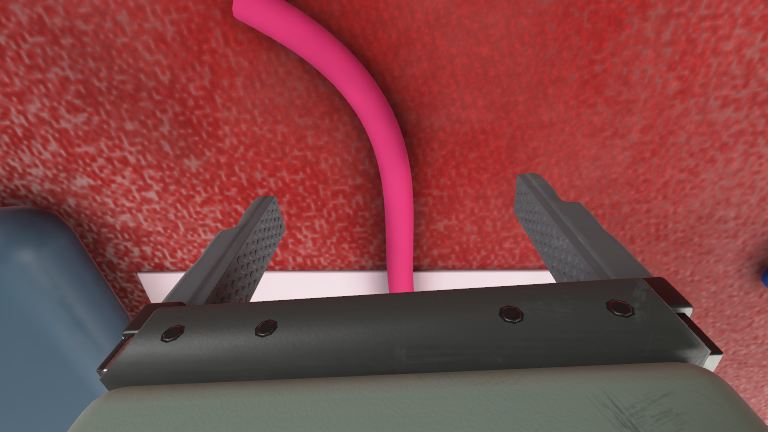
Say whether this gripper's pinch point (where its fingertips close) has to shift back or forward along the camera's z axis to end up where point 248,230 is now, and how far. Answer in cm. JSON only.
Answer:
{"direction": "back", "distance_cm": 2.8}

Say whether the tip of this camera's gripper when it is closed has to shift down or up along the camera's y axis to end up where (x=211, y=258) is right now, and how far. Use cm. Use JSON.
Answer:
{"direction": "down", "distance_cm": 2.1}

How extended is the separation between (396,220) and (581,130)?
0.106m

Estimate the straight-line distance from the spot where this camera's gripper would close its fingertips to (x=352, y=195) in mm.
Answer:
43

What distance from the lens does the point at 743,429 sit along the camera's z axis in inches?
1.82

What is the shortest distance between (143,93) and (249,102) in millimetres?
53

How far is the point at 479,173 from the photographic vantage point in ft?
0.623

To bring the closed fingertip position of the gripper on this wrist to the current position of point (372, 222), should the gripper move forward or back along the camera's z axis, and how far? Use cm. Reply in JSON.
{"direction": "forward", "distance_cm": 4.4}

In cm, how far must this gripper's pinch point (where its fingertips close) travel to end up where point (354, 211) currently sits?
4.6

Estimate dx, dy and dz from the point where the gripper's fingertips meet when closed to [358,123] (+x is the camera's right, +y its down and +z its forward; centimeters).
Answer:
(-1.8, -4.2, 1.4)

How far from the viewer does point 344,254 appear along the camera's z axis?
22.0cm

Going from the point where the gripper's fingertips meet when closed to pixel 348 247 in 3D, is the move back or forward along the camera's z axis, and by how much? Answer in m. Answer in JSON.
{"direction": "forward", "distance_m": 0.054}

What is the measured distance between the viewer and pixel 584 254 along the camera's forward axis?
102 mm

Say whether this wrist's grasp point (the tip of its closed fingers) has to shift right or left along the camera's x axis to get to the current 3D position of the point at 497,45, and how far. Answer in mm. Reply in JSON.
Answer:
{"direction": "right", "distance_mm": 47}

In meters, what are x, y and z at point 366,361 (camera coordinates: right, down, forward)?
(-0.003, 0.027, 0.063)

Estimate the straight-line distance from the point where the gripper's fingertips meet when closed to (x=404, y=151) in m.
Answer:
0.028

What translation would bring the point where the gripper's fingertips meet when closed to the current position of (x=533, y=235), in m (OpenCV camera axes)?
(0.055, 0.014, -0.025)

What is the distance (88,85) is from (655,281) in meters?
0.246

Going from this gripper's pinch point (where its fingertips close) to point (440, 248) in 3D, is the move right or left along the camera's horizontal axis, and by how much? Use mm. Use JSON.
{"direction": "right", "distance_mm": 30}

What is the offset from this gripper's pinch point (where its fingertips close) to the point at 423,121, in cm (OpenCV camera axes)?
(1.5, -4.2, 1.3)
